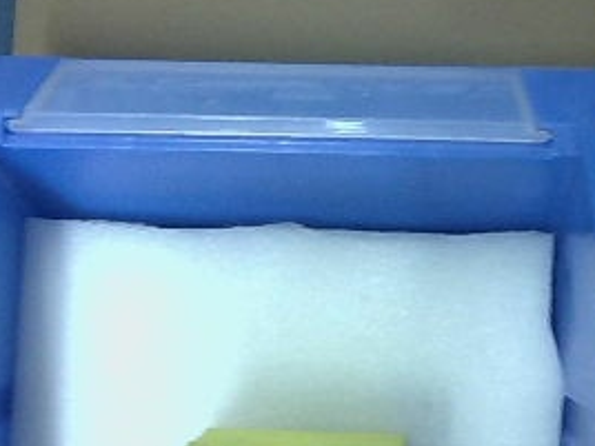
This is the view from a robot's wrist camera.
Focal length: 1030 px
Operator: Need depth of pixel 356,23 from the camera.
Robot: 14.5 inches, roughly.
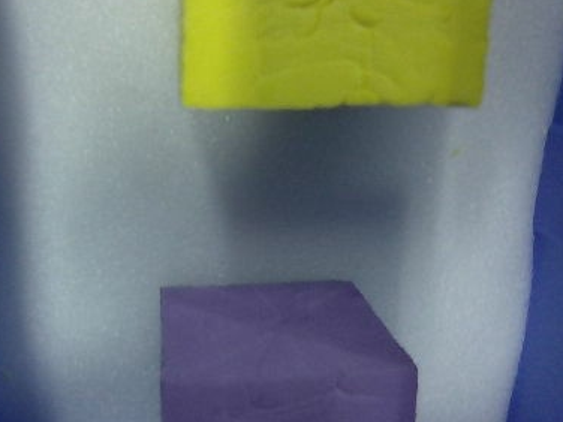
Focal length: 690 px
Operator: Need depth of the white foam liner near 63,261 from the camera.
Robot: 7.7 inches, roughly.
